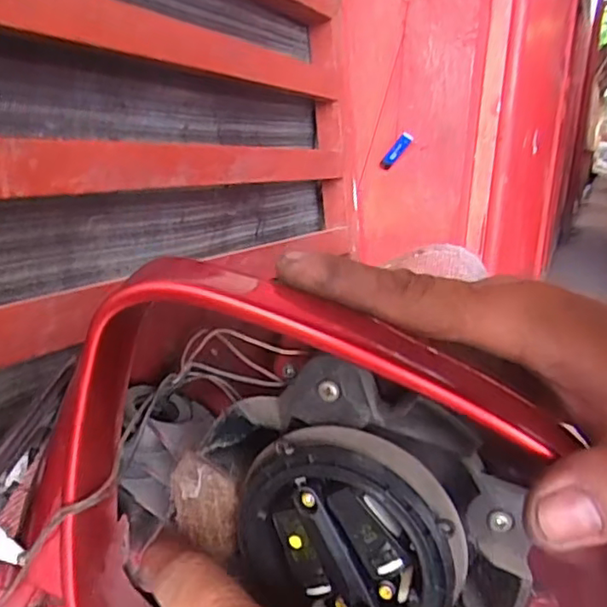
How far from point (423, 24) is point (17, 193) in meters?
0.917

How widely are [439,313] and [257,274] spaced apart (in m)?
0.701

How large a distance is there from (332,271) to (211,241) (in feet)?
2.465

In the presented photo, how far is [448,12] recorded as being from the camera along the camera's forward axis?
1156 millimetres

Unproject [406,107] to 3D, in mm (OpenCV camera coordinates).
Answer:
(199, -380, 1162)

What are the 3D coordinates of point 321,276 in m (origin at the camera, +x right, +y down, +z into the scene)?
(0.006, -0.009, 0.203)

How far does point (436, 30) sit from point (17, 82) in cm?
82.4

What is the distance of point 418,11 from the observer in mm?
1163

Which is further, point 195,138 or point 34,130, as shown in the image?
point 195,138

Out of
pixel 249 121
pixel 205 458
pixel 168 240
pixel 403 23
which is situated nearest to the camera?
pixel 205 458

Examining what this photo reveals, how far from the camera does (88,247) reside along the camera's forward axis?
0.716m

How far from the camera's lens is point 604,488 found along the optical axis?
0.505 feet

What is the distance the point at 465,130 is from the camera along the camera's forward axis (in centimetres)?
117.3

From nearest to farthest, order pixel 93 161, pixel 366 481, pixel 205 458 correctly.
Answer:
pixel 366 481 < pixel 205 458 < pixel 93 161

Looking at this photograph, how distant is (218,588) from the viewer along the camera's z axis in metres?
0.188

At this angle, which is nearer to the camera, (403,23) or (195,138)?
(195,138)

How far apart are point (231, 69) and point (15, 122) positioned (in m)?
0.305

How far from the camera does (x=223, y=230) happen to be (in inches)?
38.06

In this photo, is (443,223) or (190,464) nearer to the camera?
(190,464)

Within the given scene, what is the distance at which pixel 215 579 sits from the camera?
0.631 ft

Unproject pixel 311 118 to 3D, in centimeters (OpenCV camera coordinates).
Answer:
(1.6, -35.7, 115.4)

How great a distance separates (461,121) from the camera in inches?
45.82

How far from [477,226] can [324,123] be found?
0.382m
